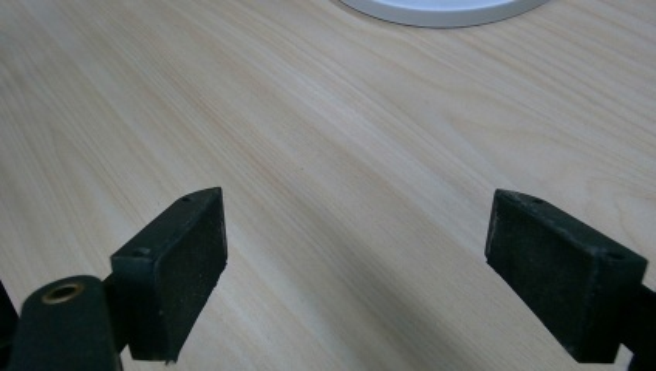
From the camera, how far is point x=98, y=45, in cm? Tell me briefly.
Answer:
Point x=98, y=45 is at a depth of 24.6 cm.
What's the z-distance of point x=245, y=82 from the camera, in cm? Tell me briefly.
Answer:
Point x=245, y=82 appears at a camera distance of 21.6 cm.
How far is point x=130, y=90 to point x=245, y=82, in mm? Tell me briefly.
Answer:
The straight-line distance between point x=130, y=90 and point x=245, y=82 is 81 mm.
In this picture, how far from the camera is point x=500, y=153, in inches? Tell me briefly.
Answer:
The depth of point x=500, y=153 is 7.0 in.
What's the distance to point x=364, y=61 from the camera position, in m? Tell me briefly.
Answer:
Relative to the camera, point x=364, y=61 sits at a depth of 0.211 m.
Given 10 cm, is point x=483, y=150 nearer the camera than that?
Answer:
no
